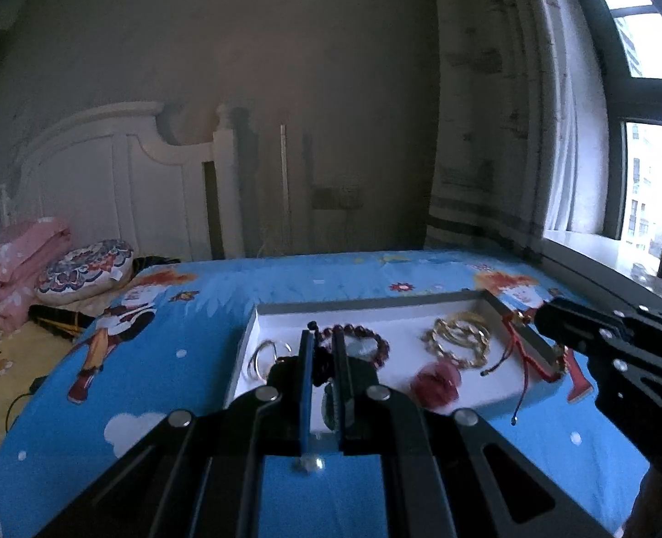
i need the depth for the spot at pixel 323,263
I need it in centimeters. 51.8
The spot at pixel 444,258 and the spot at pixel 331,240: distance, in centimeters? 55.1
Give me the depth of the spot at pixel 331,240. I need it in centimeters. 104.0
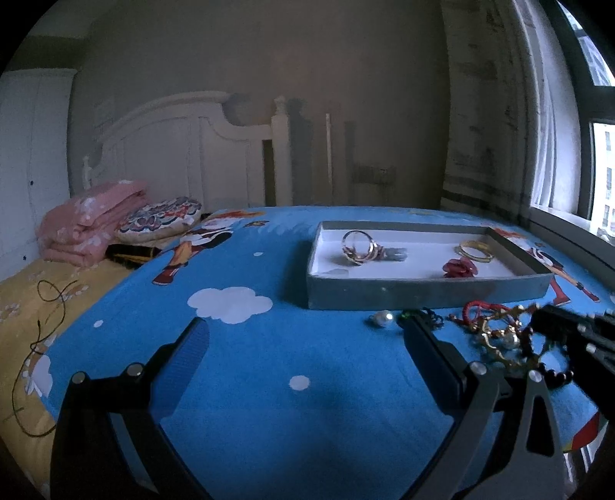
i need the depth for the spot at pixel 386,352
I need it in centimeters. 15.4
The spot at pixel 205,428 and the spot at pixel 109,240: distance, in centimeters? 102.0
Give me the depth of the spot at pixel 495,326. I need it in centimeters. 15.6
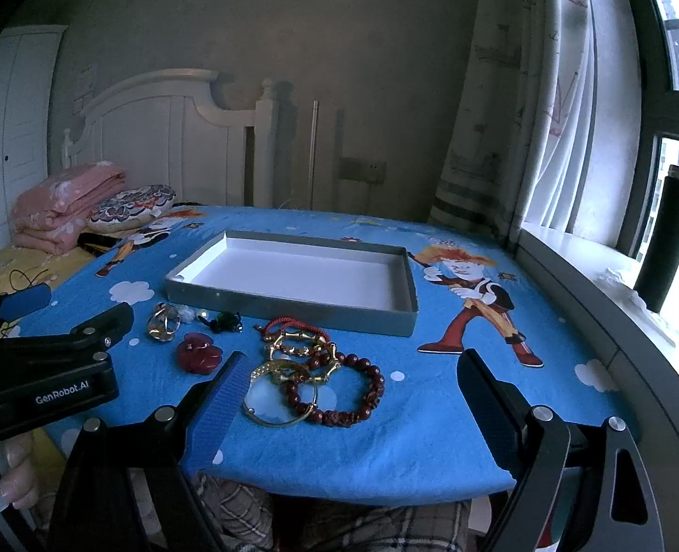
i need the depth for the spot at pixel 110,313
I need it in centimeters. 12.6
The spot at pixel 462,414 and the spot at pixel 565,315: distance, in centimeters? 28.9
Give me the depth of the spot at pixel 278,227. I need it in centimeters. 56.9
